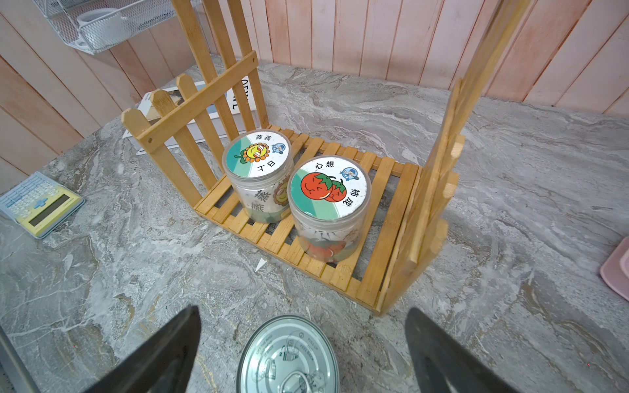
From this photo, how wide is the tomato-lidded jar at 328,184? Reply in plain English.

Best guess: 0.074 metres.

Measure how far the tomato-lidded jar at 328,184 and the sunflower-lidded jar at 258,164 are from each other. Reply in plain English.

Roughly 0.083 metres.

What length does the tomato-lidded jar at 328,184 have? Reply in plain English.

I'd put the tomato-lidded jar at 328,184 at 0.112 metres.

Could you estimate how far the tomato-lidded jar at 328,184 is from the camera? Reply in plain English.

Around 0.222 metres.

